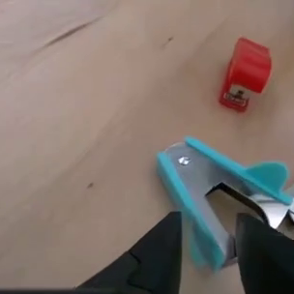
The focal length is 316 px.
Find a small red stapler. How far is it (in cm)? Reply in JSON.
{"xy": [244, 70], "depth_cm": 15.0}
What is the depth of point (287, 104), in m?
0.177
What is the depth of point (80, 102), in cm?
14.1
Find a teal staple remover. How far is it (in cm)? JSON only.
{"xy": [203, 237], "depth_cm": 11.3}
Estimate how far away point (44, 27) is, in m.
0.153
